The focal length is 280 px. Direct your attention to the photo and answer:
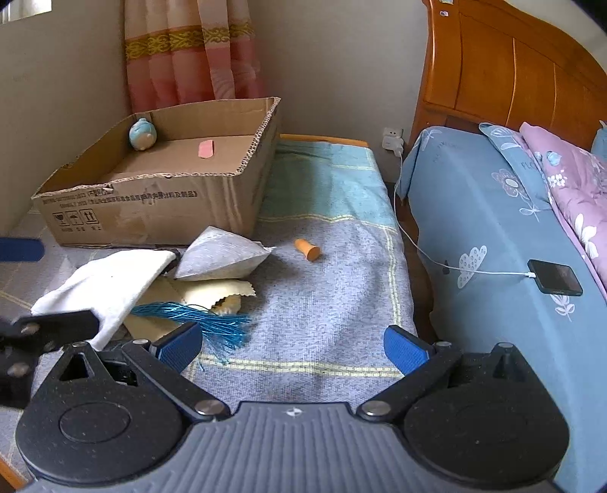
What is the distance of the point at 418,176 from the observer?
89.5 centimetres

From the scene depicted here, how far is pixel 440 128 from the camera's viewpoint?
2.667 ft

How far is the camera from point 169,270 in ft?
0.679

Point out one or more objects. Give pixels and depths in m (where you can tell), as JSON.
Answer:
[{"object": "blanket", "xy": [326, 288], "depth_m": 0.227}, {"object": "big brown cardboard box", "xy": [159, 178], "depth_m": 0.196}, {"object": "phone", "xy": [555, 276]}, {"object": "pale yellow cloth", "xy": [213, 290], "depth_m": 0.202}, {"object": "small round blue soft toy", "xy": [143, 135], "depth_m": 0.360}, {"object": "grey pouch", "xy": [224, 254], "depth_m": 0.206}]

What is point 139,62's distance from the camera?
0.525m

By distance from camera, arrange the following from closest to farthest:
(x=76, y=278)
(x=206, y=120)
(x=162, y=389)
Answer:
1. (x=162, y=389)
2. (x=76, y=278)
3. (x=206, y=120)

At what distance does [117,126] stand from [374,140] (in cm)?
102.9

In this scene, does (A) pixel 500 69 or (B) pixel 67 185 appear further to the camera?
(A) pixel 500 69

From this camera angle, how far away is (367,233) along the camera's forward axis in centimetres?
26.3

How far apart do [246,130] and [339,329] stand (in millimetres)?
345

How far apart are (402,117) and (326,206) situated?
0.987 meters

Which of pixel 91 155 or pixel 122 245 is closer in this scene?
pixel 122 245

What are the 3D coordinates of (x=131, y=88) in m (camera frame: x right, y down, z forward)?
(-0.447, -0.470, 0.568)

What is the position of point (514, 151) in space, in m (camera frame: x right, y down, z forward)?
(0.686, -0.342, 0.634)

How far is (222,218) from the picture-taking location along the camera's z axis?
22.5cm

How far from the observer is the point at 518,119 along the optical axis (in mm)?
741

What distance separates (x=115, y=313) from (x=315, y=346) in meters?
0.137

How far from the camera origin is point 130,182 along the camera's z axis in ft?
0.649
